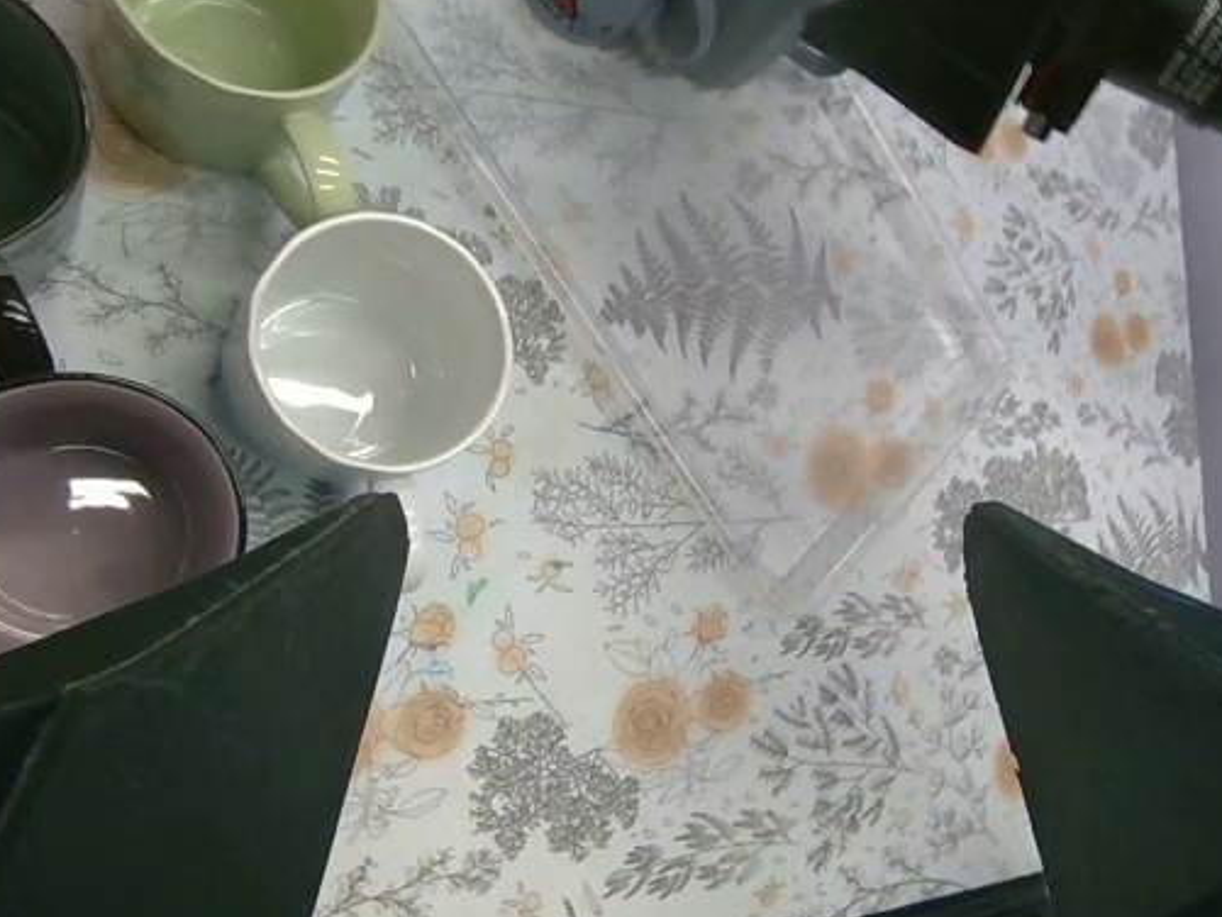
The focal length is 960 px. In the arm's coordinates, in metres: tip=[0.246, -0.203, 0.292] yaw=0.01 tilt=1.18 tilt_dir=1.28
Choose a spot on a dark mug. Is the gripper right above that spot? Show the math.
Dark mug: at (8, 98)
Spot straight below the gripper: (282, 568)
Gap right in the picture ≈ -0.108 m
Gap up in the picture ≈ 0.153 m
Picture right, in the arm's axes = (cos(yaw), sin(yaw)) = (cos(0.01), sin(0.01)) = (1.000, 0.010)
Picture up, in the arm's axes = (-sin(yaw), cos(yaw)) = (-0.010, 1.000)
Move = gap right × picture right + gap up × picture up = -0.108 × (1.000, 0.010) + 0.153 × (-0.010, 1.000) = (-0.110, 0.152) m
New position = tip + move = (0.246, -0.203) + (-0.110, 0.152) = (0.136, -0.051) m
Distance to move = √((-0.110)² + 0.152²) = 0.188 m
Lined up (within 0.02 m)? 0.188 ≥ 0.02, so no
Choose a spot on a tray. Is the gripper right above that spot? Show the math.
Tray: at (740, 240)
Spot straight below the gripper: (282, 568)
Gap right in the picture ≈ 0.215 m
Gap up in the picture ≈ 0.181 m
Picture right, in the arm's axes = (cos(yaw), sin(yaw)) = (cos(0.01), sin(0.01)) = (1.000, 0.010)
Picture up, in the arm's axes = (-sin(yaw), cos(yaw)) = (-0.010, 1.000)
Move = gap right × picture right + gap up × picture up = 0.215 × (1.000, 0.010) + 0.181 × (-0.010, 1.000) = (0.213, 0.183) m
New position = tip + move = (0.246, -0.203) + (0.213, 0.183) = (0.459, -0.020) m
Distance to move = √(0.213² + 0.183²) = 0.281 m
Lined up (within 0.02 m)? 0.281 ≥ 0.02, so no
